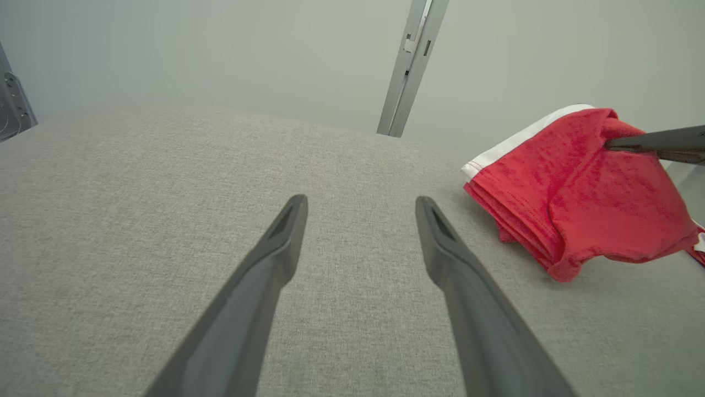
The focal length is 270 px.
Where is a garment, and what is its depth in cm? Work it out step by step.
Position in the image: (581, 200)
Endpoints: (532, 124), (611, 258)
Size in pixels = sqrt((611 - 532)^2 + (258 - 124)^2) = 156 px
True size: about 14.8 cm
Distance from the camera = focal length * true size / size in pixels = 270 * 14.8 / 156 = 25.6 cm
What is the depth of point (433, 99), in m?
0.72
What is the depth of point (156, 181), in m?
0.25
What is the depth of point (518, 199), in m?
0.27
